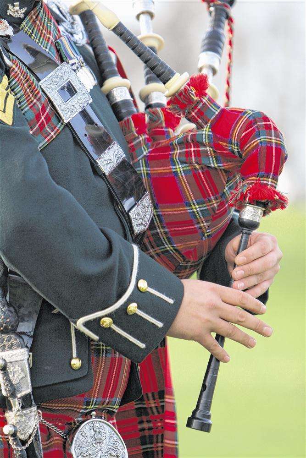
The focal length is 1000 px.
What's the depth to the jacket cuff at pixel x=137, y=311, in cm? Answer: Depth: 136.0cm.
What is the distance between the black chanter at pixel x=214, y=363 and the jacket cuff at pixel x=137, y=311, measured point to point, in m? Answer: Straight line: 0.190m.
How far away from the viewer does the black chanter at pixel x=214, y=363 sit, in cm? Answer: 148.6cm, roughly.
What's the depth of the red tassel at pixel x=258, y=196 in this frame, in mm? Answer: It's about 1452mm away.
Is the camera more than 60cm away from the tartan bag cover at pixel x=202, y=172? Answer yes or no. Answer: Yes
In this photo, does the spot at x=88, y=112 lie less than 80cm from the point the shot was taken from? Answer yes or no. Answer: No
